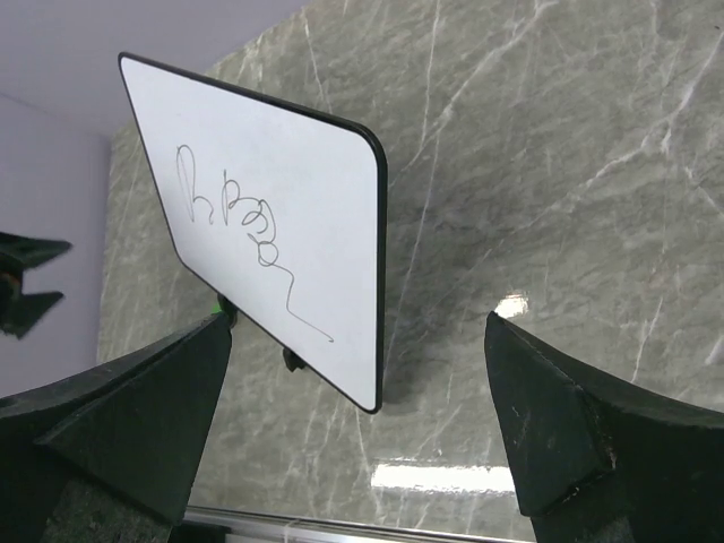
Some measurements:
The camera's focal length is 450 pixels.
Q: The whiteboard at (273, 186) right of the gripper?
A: no
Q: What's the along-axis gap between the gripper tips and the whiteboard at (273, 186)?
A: 9.0 in
